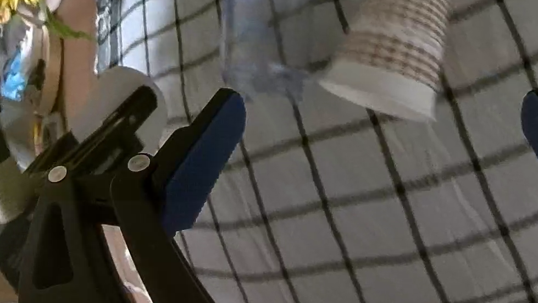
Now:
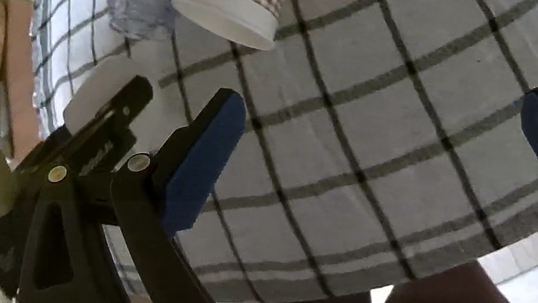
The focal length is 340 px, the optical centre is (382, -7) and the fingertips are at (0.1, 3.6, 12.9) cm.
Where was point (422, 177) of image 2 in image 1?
out of view
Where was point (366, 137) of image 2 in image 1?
[512, 196]
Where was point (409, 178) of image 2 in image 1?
out of view
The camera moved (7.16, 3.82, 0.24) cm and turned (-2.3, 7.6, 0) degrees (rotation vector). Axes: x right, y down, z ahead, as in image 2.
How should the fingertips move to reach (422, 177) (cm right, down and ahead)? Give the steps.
Same point in image 1: out of view, so can't triangulate
Estimated depth ≈ 18.5 cm
Right of the camera ≈ 2.5 cm
Down from the camera ≈ 11.3 cm
Offset = (right, down, depth) − fingertips = (2.5, 11.3, 18.5) − (0.1, 3.6, 12.9) = (2.4, 7.7, 5.6) cm
Is that point where the fingertips would close? no
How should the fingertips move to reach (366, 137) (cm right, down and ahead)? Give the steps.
Same point in image 1: (512, 196)
Lens distortion: too large to triangulate
Estimated depth ≈ 19.9 cm
Right of the camera ≈ -1.0 cm
Down from the camera ≈ 9.0 cm
Offset = (right, down, depth) − fingertips = (-1.0, 9.0, 19.9) − (0.1, 3.6, 12.9) = (-1.1, 5.4, 7.0) cm
Is that point where the fingertips would close? no
